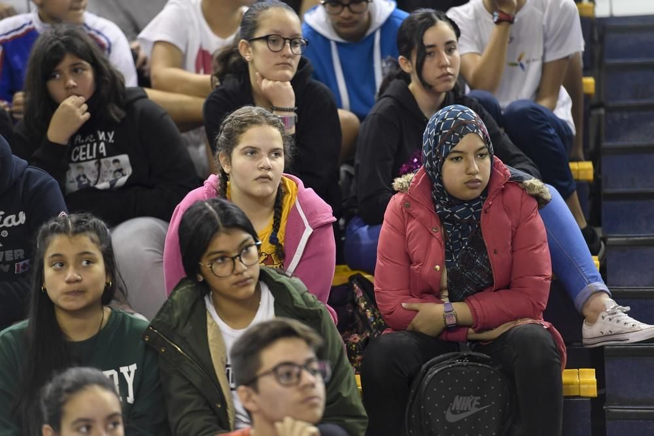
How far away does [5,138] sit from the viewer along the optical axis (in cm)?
712

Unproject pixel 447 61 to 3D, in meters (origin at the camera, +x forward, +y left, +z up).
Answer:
(7.01, -0.41, 0.53)

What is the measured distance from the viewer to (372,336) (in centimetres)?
627

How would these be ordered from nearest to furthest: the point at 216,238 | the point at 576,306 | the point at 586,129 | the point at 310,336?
the point at 310,336, the point at 216,238, the point at 576,306, the point at 586,129

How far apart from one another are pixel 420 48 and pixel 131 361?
7.33ft

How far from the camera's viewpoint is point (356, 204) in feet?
23.9

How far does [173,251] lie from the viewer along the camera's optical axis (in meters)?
5.81

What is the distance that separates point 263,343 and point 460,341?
1.67 m

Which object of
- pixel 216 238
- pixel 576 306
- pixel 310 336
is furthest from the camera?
pixel 576 306

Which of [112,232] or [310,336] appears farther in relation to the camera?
[112,232]

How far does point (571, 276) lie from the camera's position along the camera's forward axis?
6.26 m

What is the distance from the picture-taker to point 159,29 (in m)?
8.34

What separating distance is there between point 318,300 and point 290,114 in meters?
1.51

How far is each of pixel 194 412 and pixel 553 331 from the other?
3.90 ft

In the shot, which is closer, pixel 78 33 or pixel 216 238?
pixel 216 238

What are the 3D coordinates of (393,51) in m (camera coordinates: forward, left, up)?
(8.22, -0.26, 0.66)

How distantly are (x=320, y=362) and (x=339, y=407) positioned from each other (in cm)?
76

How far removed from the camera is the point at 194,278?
17.4 feet

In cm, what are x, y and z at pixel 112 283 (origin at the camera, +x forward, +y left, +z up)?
(536, 55, -17)

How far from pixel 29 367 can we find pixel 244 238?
61cm

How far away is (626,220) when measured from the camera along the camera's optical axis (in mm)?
7836

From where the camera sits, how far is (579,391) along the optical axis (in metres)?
5.88

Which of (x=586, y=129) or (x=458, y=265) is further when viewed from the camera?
(x=586, y=129)
